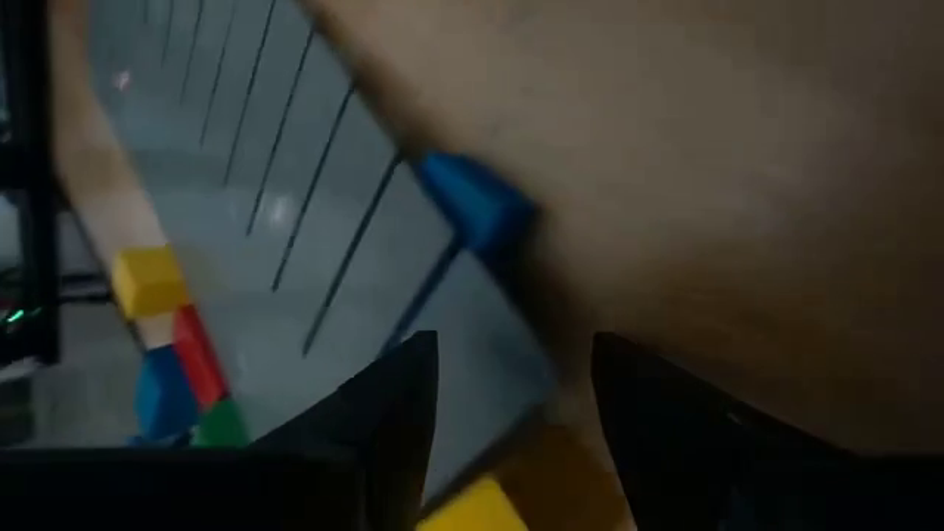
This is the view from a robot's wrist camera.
the blue block @ (472, 199) vertical displacement from gripper boresight, wrist camera ... up: 0.029 m
L/R of the blue block @ (472, 199) w.r.t. gripper ... left
left-right and up-down from the gripper axis to the yellow block @ (480, 505) ... left: 0.009 m and down: 0.038 m
the blue block @ (472, 199) offset from fingertips along pointing direction ... 0.023 m
